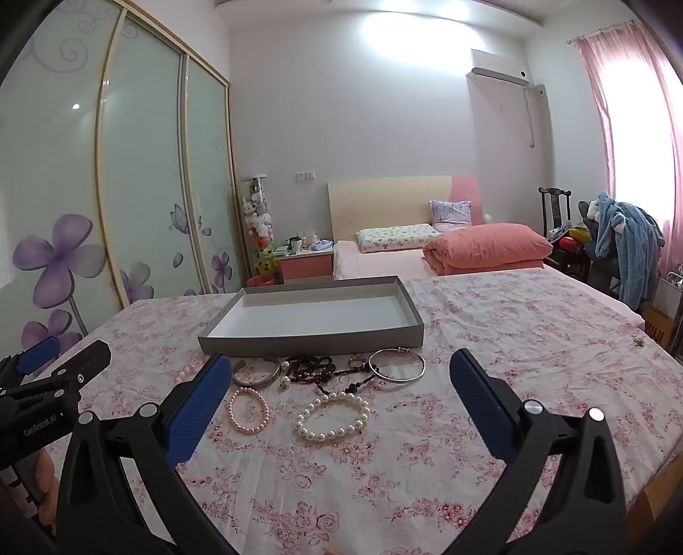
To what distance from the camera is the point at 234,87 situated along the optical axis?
197.4 cm

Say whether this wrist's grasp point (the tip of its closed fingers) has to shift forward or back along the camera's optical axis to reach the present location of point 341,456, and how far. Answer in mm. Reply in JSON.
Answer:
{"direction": "forward", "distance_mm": 62}

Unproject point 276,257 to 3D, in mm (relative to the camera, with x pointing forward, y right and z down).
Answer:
(2197, -553, -169)

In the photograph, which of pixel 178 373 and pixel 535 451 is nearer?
pixel 535 451

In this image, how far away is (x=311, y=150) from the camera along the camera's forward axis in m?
2.22

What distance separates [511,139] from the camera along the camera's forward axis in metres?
2.14

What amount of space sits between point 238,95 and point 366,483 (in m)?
2.89

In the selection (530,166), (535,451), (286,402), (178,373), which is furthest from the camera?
(530,166)

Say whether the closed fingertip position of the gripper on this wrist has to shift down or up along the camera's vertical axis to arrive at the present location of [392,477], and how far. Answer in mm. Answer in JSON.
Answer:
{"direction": "down", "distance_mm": 124}

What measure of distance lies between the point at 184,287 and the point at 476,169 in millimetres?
2735

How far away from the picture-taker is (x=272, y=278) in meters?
2.23

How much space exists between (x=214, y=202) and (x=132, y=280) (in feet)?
3.59

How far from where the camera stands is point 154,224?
1.16m

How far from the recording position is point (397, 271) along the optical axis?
1.56m

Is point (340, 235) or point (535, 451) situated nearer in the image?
point (535, 451)

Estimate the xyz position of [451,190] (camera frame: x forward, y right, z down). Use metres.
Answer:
(2.264, 1.052, -0.823)

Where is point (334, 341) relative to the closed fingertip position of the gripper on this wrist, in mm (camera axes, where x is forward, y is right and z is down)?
(204, -11, 46)

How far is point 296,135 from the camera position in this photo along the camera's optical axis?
2172 millimetres

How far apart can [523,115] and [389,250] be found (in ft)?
7.77

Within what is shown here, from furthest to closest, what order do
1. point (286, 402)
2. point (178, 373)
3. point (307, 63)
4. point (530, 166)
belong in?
point (530, 166), point (307, 63), point (178, 373), point (286, 402)

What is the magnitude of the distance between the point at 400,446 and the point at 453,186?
2.52m

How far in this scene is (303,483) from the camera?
0.16 meters

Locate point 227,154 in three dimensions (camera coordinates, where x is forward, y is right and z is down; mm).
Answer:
(2102, -1063, -1143)

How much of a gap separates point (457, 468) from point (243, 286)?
243.9 cm

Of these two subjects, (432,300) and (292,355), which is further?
(432,300)

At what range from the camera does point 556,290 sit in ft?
1.39

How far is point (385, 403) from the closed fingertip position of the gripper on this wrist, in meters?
0.16
